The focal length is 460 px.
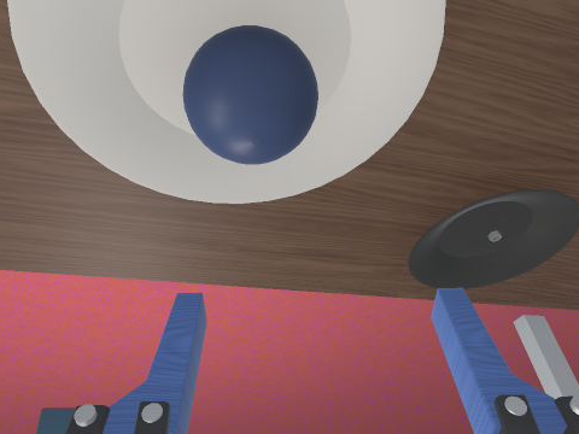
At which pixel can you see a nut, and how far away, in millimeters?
[495,236], 428 millimeters

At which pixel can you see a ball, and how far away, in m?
(250, 94), 0.204 m

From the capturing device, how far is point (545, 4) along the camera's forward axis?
25.9 cm

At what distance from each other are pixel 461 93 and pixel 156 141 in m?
0.199

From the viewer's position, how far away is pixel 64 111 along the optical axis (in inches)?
10.16

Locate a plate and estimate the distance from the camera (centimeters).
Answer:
(150, 48), 24.8 centimeters

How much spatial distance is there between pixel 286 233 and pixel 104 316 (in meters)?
1.827

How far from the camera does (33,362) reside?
225.2 centimetres

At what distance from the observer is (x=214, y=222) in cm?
37.4

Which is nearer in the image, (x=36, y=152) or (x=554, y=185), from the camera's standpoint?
(x=36, y=152)

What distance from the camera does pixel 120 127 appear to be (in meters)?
0.277

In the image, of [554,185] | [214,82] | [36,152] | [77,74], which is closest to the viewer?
[214,82]

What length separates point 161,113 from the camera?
0.281 m

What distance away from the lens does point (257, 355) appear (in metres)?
2.491

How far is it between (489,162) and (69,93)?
0.965 ft

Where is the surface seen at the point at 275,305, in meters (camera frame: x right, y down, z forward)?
(-0.063, 0.401, 2.084)

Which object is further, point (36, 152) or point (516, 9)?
point (36, 152)

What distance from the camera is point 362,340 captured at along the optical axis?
250.0 cm

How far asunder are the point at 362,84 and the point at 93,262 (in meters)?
0.272

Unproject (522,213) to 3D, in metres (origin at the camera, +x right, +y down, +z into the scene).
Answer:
(0.205, -0.003, 0.407)
